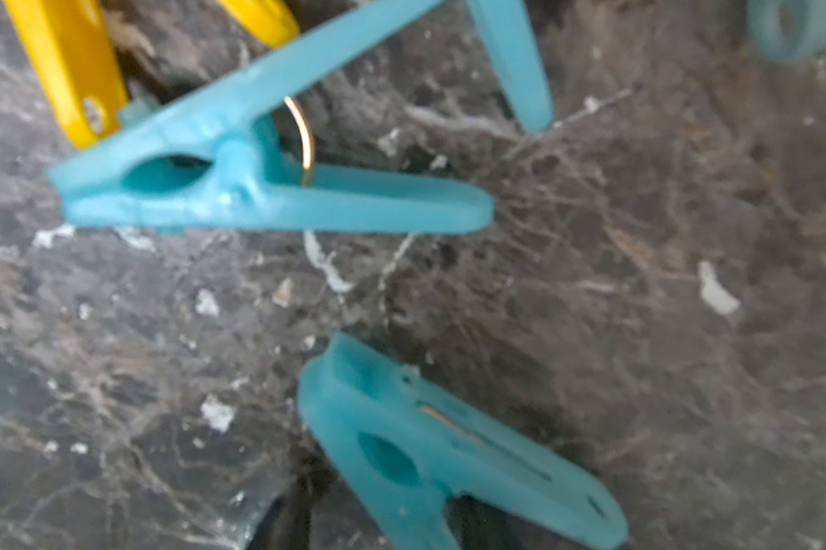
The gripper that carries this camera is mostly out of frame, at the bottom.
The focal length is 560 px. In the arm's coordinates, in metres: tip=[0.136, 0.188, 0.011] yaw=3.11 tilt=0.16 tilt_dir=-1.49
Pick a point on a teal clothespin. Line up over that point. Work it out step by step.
Teal clothespin: at (452, 471)
Where the gripper would land: (385, 525)
Gap right in the picture ~ 0.009 m
Gap up in the picture ~ 0.018 m
Picture right, in the arm's axes = (cos(yaw), sin(yaw)) = (cos(3.11), sin(3.11)) = (-1.000, 0.032)
Picture up, in the arm's axes = (-sin(yaw), cos(yaw)) = (-0.032, -1.000)
Move = gap right * picture right + gap up * picture up = 0.009 * (-1.000, 0.032) + 0.018 * (-0.032, -1.000) = (-0.010, -0.018) m
New position = tip + move = (0.136, 0.188) + (-0.010, -0.018) = (0.126, 0.170) m
Distance to move = sqrt((-0.010)**2 + (-0.018)**2) = 0.021 m
Lined up before the move (within 0.02 m)? 0.021 >= 0.02, so no
